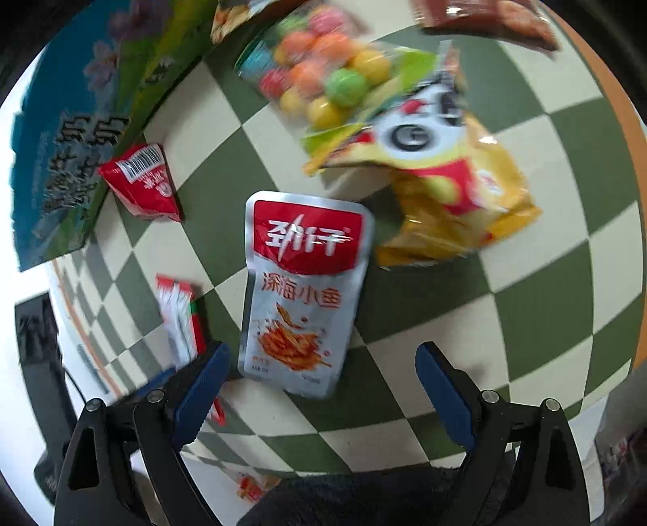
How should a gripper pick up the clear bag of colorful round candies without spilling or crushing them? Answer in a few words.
Grip gently, without tearing the bag.
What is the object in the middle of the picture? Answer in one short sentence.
It is a silver and red snack packet with Chinese writing.
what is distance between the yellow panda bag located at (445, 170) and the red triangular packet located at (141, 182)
18.1 centimeters.
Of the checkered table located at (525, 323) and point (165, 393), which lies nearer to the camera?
Point (165, 393).
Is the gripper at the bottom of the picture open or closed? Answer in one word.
Open
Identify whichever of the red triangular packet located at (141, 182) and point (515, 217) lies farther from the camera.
The red triangular packet located at (141, 182).
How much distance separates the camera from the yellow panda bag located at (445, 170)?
6.6 centimeters.
